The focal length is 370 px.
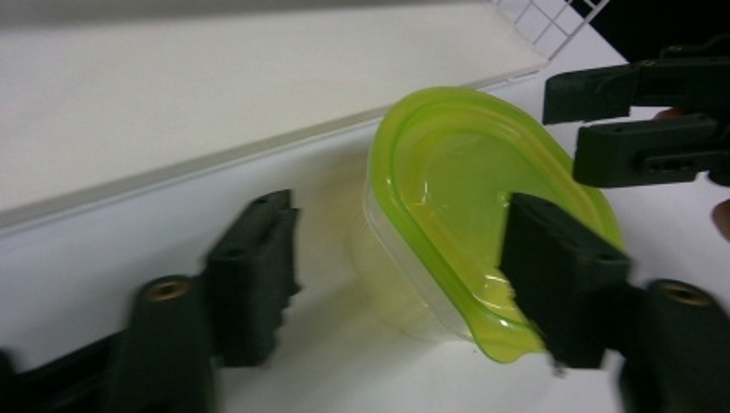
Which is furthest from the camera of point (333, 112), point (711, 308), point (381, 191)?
point (333, 112)

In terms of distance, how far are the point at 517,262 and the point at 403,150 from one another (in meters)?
0.054

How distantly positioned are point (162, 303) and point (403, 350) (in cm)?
11.1

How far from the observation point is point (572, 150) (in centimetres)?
29.2

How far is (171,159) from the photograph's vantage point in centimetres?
14.1

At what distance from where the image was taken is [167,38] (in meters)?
0.169

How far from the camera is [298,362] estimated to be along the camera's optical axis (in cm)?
13.6

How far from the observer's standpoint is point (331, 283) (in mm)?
157

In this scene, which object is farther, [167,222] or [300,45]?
[300,45]

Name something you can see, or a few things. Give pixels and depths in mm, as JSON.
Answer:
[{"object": "white shelf", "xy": [214, 95], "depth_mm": 164}]

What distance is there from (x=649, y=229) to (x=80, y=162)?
0.348m

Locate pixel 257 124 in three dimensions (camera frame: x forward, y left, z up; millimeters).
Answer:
(165, 47, 36)

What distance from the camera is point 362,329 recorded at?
0.498ft

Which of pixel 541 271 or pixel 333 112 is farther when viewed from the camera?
pixel 333 112

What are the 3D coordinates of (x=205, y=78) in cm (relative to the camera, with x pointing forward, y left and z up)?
(16.6, 7.1, 5.7)

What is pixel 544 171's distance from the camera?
15.5 centimetres

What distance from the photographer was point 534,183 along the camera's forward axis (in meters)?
0.150

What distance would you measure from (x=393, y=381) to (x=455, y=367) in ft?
0.100
